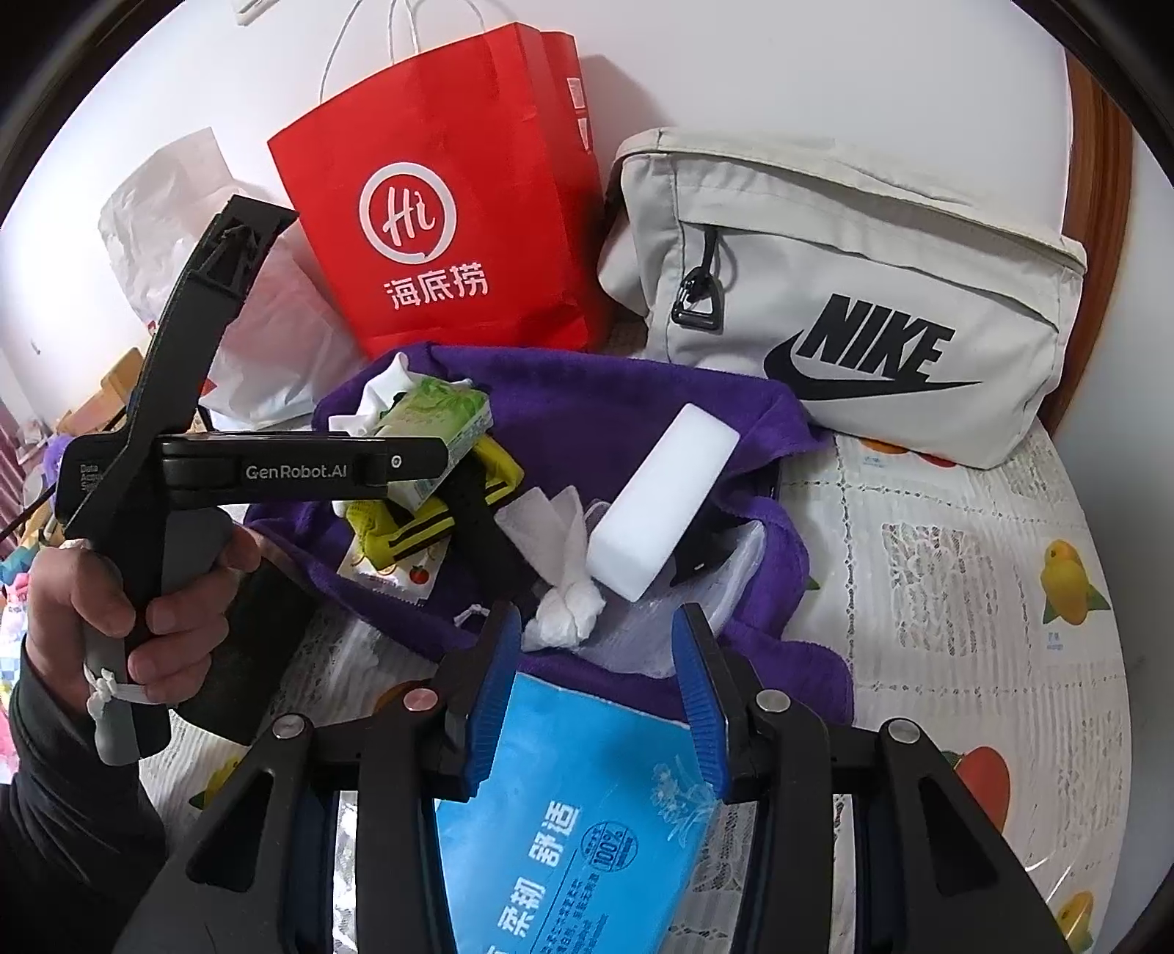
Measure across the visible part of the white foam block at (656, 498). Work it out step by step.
Physical span ≈ 2.9 cm
Endpoints: (630, 480), (690, 522)
Apparent span = √((690 - 630)² + (522 - 480)²) = 73 px
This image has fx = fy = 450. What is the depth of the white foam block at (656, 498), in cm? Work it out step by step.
Depth = focal length × physical span / apparent span = 450 × 2.9 / 73 = 17.9 cm
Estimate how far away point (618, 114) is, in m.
0.272
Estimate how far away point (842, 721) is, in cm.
15.8
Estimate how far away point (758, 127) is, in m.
0.258
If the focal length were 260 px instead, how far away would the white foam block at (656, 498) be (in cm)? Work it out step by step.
Depth = focal length × physical span / apparent span = 260 × 2.9 / 73 = 10.3 cm
